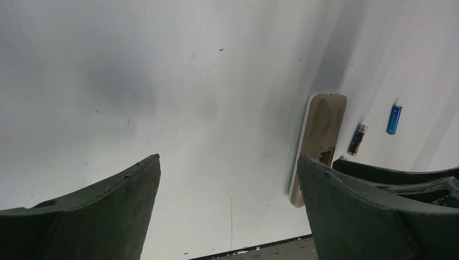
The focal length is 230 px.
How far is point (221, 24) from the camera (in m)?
0.166
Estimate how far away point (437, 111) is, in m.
0.413
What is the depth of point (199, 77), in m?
0.172
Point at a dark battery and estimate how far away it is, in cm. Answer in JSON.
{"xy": [362, 127], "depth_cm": 29.8}
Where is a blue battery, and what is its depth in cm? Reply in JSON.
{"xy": [395, 112], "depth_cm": 32.7}
